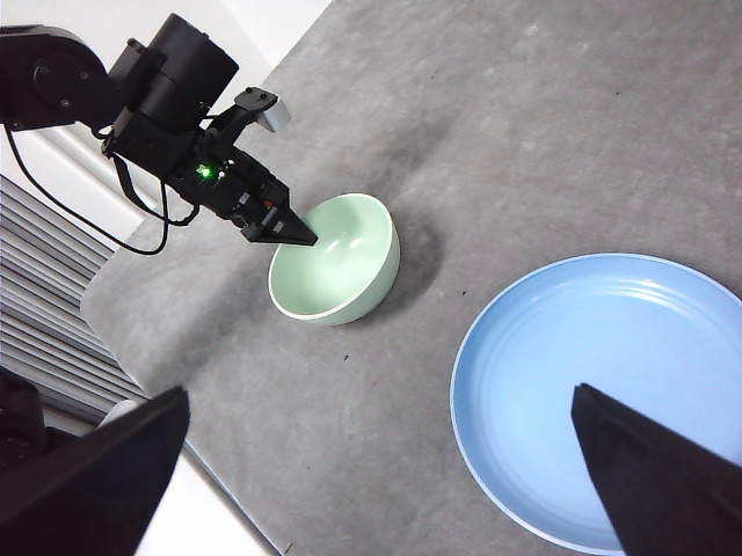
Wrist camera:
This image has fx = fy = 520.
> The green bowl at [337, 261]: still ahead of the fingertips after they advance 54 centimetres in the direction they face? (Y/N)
N.
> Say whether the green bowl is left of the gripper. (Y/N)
Y.
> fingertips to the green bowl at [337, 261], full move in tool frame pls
4.3 centimetres to the left, 10.4 centimetres down, 39.4 centimetres forward.
